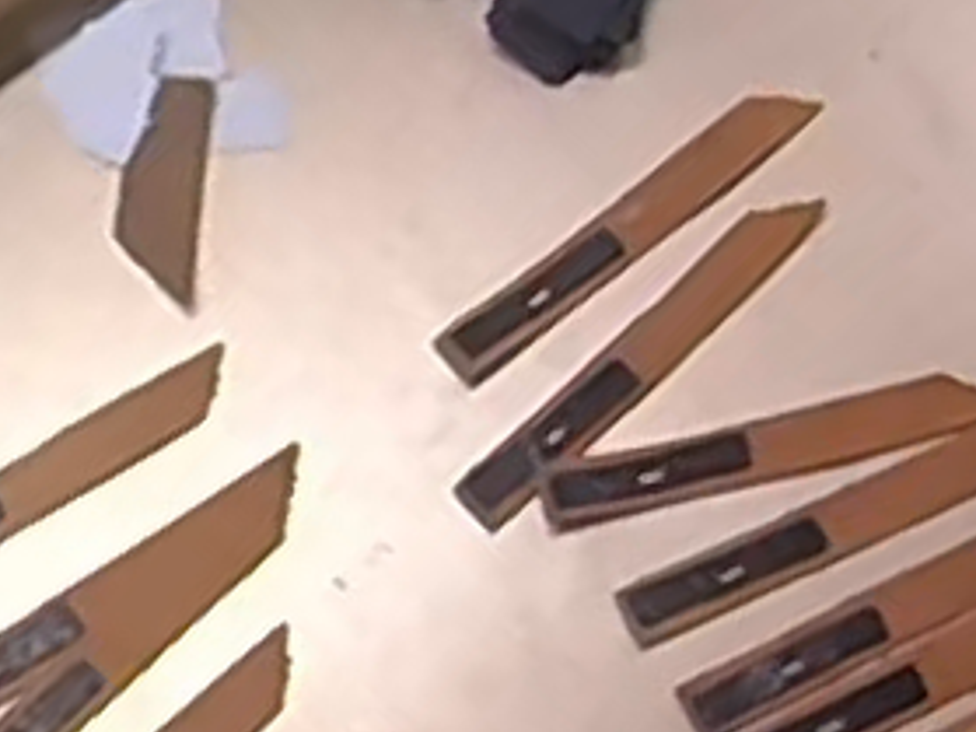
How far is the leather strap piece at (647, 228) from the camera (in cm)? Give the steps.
Endpoints: (450, 370), (802, 97)
Physical size ≈ 12.2 cm
Apparent size = √((802 − 450)² + (370 − 97)²) = 445 px
Focal length ≈ 1980 px
Distance from the camera = focal length × physical size / apparent size = 1980 × 12.2 / 445 = 54.3 cm
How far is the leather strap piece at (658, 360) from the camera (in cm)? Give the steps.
Endpoints: (472, 518), (816, 200)
Physical size ≈ 12.6 cm
Apparent size = √((816 − 472)² + (518 − 200)²) = 468 px
Distance from the camera = focal length × physical size / apparent size = 1980 × 12.6 / 468 = 53.3 cm
